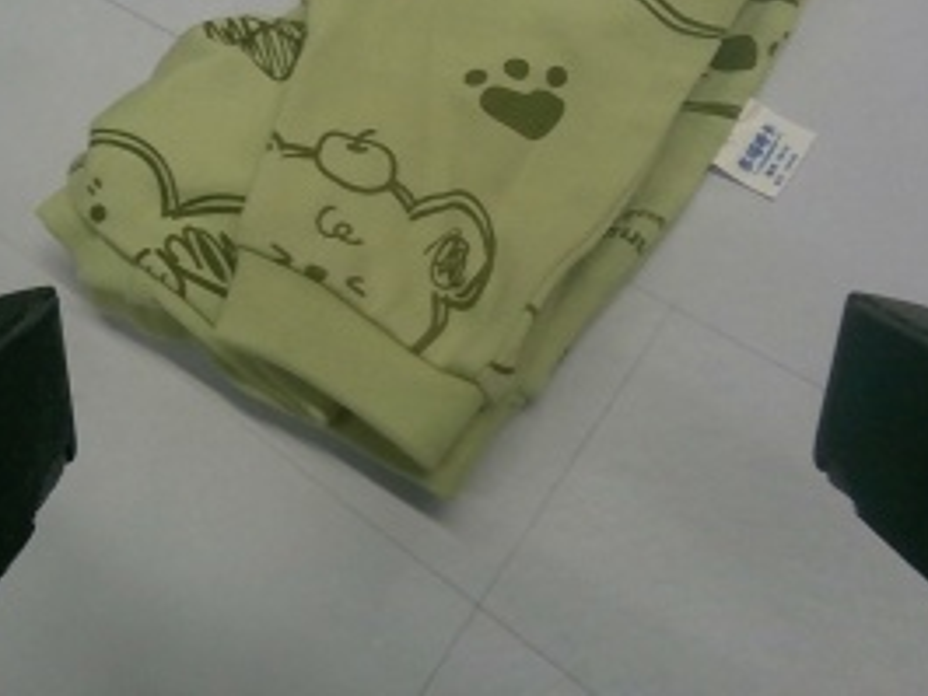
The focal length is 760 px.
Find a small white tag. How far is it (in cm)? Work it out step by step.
Pixel: (765, 148)
Edges: (733, 134), (797, 169)
Apparent span = √((797 − 733)² + (169 − 134)²) = 73 px
True span ≈ 2.0 cm
Depth = focal length × true span ÷ apparent span = 760 × 2.0 ÷ 73 = 20.8 cm
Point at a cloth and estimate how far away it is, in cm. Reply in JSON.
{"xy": [390, 176], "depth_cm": 20.0}
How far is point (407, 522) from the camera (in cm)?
19.0
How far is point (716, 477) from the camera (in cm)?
18.4
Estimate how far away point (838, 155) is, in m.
0.214
